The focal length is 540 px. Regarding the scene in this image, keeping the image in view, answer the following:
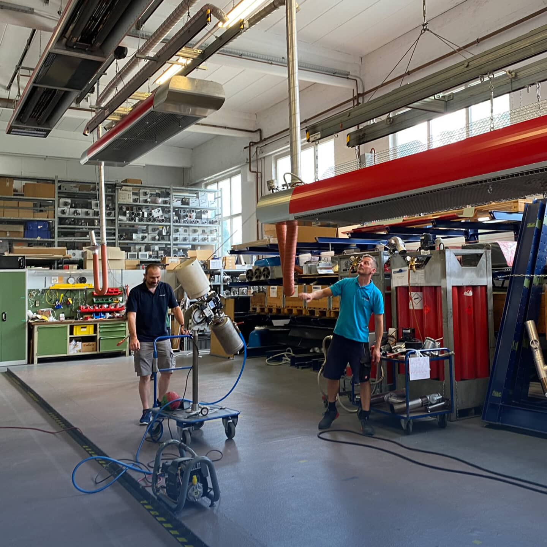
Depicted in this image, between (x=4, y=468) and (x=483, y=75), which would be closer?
(x=483, y=75)

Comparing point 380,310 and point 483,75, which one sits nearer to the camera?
point 483,75

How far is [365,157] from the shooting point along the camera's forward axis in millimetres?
2328

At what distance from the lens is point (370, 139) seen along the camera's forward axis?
3002mm

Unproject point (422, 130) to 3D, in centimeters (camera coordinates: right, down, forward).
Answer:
(214, -206, 774)

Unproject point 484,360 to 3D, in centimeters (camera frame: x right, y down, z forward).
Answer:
(185, 77, 473)

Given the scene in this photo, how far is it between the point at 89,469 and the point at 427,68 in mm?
6778

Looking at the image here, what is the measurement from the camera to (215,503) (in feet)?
9.31

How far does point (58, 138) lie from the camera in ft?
42.0

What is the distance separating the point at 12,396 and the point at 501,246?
5.49 metres

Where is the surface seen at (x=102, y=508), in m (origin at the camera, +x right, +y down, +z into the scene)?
(-0.91, 1.24, 2.86)

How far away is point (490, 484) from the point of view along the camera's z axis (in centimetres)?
307

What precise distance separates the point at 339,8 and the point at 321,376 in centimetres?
535

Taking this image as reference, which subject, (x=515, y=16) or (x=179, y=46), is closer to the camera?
(x=179, y=46)

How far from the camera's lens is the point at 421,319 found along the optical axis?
4.83 m

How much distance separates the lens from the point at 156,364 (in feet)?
14.5

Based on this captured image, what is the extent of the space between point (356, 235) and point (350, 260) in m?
1.80

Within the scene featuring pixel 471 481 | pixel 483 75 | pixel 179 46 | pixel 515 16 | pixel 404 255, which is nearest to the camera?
pixel 483 75

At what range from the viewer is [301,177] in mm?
2566

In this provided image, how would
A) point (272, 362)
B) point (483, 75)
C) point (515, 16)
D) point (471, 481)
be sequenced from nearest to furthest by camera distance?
1. point (483, 75)
2. point (471, 481)
3. point (515, 16)
4. point (272, 362)

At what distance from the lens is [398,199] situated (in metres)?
1.88

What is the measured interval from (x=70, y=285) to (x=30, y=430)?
492 cm

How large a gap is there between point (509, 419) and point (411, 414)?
2.53ft
